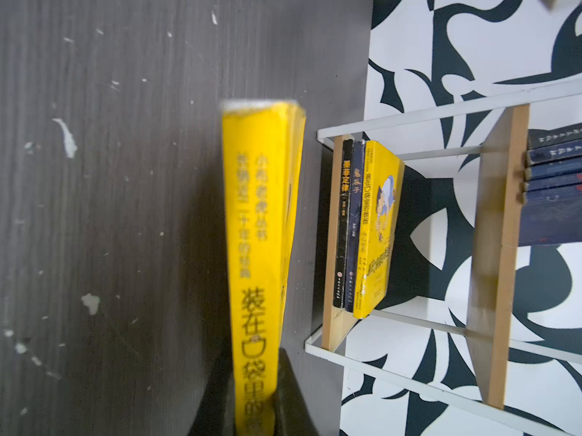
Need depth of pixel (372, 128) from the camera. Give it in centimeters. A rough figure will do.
31 centimeters.
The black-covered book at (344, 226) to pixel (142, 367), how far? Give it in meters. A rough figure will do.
0.26 meters.
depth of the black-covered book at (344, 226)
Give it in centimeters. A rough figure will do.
33 centimeters.
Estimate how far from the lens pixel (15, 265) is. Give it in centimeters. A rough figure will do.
9 centimeters.
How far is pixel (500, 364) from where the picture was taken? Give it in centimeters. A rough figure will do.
26 centimeters.
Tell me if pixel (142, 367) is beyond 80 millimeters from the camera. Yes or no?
Yes.
